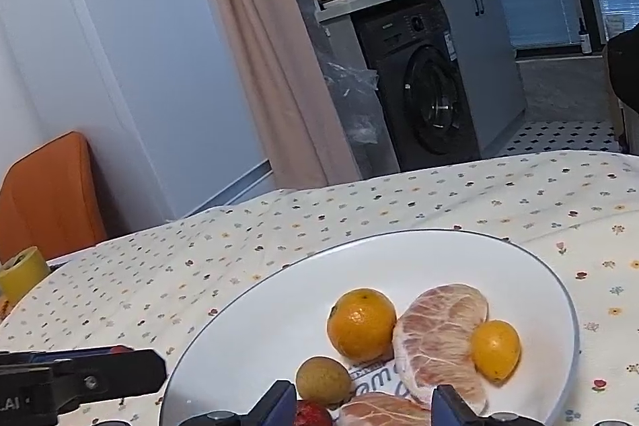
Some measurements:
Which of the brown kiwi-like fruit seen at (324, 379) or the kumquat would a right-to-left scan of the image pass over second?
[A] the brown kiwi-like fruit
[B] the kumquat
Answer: A
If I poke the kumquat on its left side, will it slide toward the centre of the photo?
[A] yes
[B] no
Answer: B
